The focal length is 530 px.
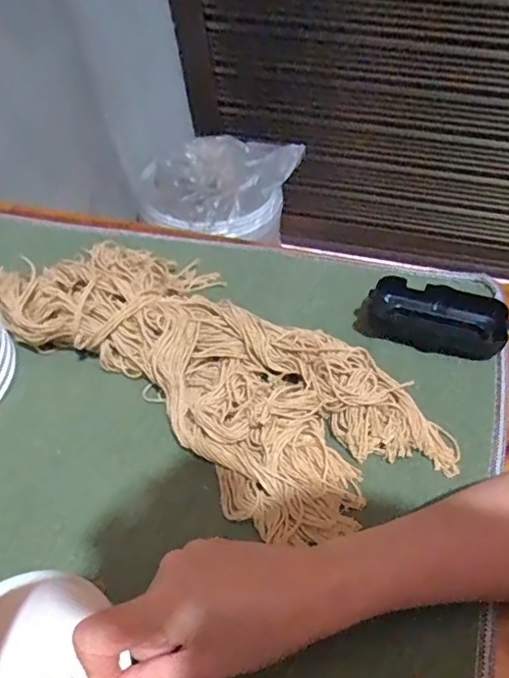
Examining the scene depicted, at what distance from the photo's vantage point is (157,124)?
1418 millimetres

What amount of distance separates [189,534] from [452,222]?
4.654 ft

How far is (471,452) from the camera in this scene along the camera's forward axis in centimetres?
35.5

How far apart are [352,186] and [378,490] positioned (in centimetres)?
137.2

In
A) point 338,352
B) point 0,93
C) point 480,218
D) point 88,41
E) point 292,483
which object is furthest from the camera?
point 480,218

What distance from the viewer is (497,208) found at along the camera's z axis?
4.830 feet

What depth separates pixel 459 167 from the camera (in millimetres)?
1444

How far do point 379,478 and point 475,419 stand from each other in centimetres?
9.1

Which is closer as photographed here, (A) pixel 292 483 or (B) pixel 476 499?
(B) pixel 476 499

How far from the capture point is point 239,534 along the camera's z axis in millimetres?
328

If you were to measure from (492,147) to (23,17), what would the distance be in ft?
3.230

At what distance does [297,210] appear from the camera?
1.694 metres

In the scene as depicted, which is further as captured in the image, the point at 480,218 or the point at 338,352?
the point at 480,218

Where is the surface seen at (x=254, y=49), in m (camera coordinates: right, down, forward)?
(0.023, -0.668, 1.532)

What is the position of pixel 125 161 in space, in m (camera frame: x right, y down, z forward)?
(-0.261, -0.352, 1.342)

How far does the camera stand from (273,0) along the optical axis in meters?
1.449

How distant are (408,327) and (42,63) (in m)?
0.960

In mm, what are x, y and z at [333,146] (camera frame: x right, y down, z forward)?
(227, -479, 1561)

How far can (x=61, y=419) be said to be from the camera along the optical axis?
421 millimetres

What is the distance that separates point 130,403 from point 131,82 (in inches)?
43.14

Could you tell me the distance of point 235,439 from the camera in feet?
1.226

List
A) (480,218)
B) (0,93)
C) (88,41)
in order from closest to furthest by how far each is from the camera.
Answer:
(0,93)
(88,41)
(480,218)

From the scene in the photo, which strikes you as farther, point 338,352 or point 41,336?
point 41,336
